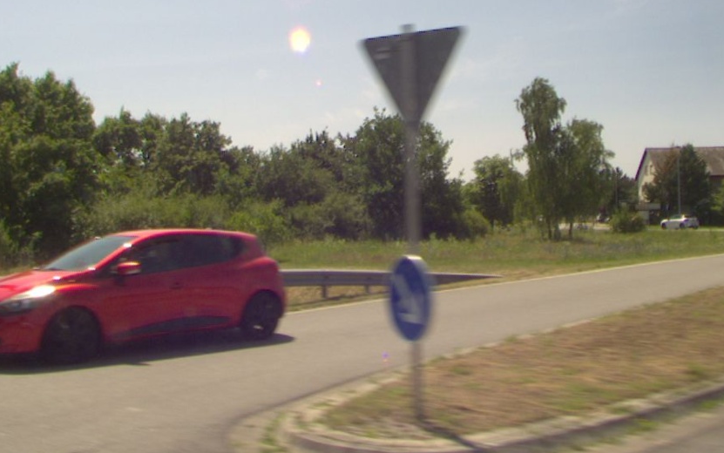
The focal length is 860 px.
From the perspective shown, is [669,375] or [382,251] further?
[382,251]

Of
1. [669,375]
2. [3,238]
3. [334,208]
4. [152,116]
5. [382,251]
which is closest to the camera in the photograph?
[669,375]

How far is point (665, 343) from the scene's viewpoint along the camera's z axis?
9.76 m

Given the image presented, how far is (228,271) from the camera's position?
34.9 feet

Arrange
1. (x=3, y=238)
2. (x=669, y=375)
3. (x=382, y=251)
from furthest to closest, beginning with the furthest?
(x=382, y=251) → (x=3, y=238) → (x=669, y=375)

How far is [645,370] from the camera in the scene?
8.07 m

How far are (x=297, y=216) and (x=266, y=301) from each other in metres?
43.6

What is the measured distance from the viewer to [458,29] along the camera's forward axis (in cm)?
588

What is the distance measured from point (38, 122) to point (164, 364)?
34411 millimetres

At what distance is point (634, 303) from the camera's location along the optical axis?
1593cm

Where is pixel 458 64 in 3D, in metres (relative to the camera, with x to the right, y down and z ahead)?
(0.67, -1.08, 5.91)

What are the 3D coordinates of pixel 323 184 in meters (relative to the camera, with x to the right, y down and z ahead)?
(-2.65, -2.84, 58.96)

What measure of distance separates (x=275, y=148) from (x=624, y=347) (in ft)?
168

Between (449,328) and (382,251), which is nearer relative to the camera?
(449,328)

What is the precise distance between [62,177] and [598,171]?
108 ft

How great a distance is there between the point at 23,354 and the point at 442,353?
4577 millimetres

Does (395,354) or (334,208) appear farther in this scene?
(334,208)

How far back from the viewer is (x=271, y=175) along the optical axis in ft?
196

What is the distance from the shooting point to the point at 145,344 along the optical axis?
10629 millimetres

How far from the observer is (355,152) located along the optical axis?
216 feet

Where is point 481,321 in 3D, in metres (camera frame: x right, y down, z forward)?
(1.82, 1.39, 13.10)

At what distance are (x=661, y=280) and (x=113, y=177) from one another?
43669mm

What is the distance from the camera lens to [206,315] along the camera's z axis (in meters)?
10.3
